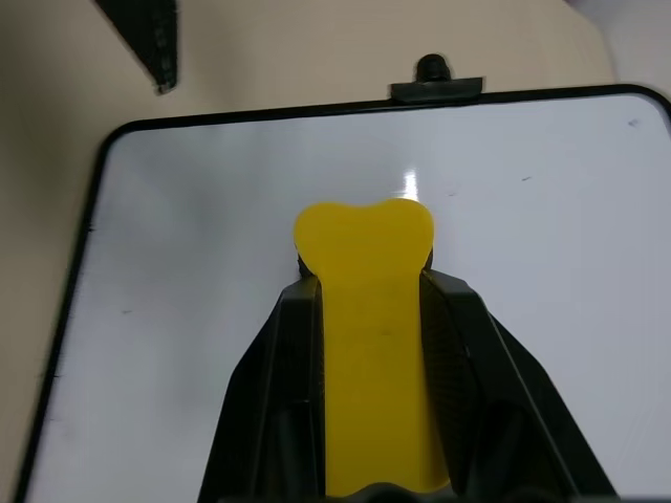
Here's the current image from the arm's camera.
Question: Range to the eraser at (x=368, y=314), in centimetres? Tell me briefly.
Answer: That's 9.5 centimeters.

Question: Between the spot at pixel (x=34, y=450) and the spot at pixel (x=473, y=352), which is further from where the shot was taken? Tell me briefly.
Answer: That would be the spot at pixel (x=34, y=450).

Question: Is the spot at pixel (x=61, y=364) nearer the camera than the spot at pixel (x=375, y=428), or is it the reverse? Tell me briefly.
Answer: Going with the spot at pixel (x=375, y=428).

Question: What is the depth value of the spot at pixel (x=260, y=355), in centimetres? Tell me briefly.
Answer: I'd estimate 6.9 centimeters.

